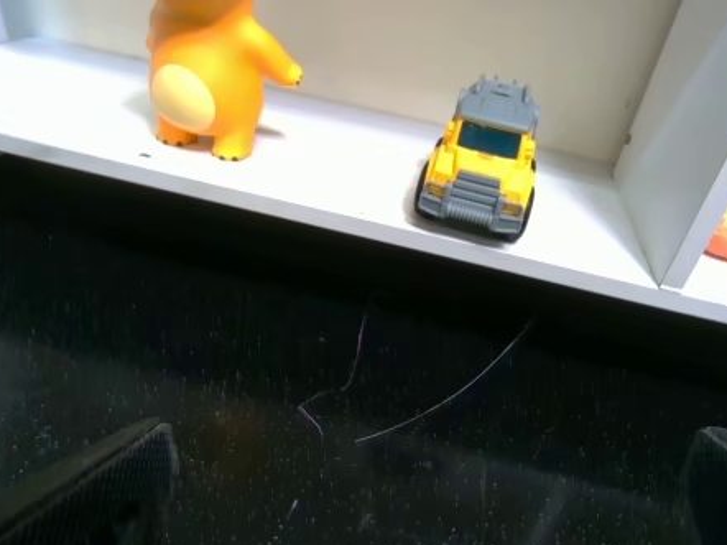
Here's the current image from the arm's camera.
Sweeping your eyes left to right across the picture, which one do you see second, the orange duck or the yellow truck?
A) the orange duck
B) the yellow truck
B) the yellow truck
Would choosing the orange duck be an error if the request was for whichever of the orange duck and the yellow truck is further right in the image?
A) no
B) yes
B) yes
